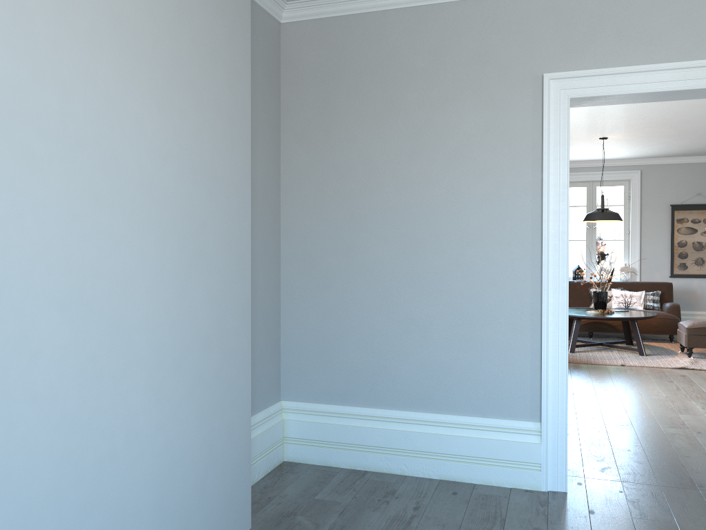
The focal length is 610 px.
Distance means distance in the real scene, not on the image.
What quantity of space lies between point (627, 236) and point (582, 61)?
736 centimetres

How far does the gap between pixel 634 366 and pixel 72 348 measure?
21.1 ft

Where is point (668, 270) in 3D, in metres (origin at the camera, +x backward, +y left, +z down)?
(-9.57, -4.94, 0.15)

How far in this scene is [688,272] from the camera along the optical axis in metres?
9.45

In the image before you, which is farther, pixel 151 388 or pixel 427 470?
pixel 427 470

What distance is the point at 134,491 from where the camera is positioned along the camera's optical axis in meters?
2.02

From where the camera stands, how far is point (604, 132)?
7501mm

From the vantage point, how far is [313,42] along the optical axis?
365 cm

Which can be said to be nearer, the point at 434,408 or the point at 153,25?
the point at 153,25

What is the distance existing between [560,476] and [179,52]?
108 inches

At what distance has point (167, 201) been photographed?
85.7 inches

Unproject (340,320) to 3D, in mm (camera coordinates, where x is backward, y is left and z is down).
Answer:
(-3621, 71, 352)

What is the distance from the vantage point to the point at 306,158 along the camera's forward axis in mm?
3674

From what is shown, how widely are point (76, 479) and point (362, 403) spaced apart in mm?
2018

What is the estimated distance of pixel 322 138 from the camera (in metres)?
3.64

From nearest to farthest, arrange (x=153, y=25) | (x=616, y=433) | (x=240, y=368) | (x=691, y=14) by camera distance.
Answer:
(x=153, y=25) < (x=240, y=368) < (x=691, y=14) < (x=616, y=433)

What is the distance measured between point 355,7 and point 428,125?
0.82 m

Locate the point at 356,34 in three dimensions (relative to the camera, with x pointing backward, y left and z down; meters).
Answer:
(-3.57, -0.02, -1.32)

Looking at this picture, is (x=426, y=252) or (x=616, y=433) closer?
(x=426, y=252)

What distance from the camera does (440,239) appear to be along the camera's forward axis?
343cm

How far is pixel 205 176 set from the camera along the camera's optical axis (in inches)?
95.0

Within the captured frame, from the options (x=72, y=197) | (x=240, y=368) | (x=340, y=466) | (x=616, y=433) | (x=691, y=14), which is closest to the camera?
(x=72, y=197)

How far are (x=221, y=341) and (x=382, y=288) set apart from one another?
1.24m
